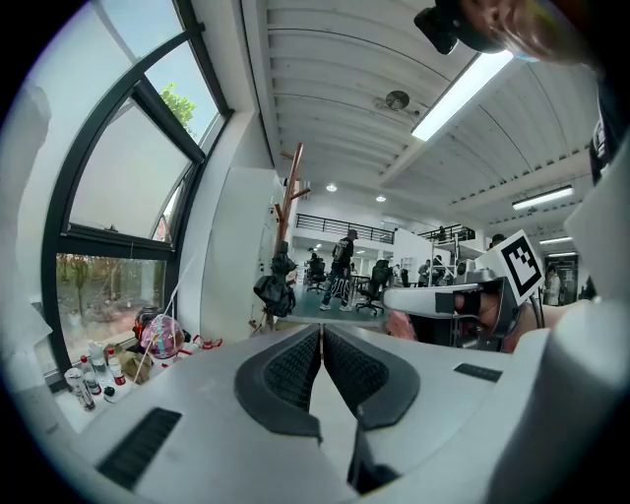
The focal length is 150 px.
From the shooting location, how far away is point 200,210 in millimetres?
991

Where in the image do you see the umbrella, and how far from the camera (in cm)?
(275,287), 49.0 cm

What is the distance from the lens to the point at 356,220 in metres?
4.853

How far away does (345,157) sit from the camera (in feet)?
7.070

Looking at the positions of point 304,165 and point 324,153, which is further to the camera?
point 304,165

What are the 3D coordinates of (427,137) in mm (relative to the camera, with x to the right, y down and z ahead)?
(1079, -1117, 1037)

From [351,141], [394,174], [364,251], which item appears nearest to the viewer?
[351,141]

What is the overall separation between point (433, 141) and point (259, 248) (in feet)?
7.180

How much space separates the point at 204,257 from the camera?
96.8 centimetres

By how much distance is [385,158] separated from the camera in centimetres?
197.3

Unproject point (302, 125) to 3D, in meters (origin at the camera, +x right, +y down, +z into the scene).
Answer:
(-0.190, -1.650, 1.600)

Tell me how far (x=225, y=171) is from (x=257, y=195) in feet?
1.252

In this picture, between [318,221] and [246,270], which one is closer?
[246,270]

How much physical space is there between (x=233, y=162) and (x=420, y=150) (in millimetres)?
2124

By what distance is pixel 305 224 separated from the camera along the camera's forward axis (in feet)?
15.562

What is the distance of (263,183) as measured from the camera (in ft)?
3.484

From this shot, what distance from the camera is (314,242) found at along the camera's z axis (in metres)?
4.708

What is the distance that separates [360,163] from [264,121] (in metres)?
1.601
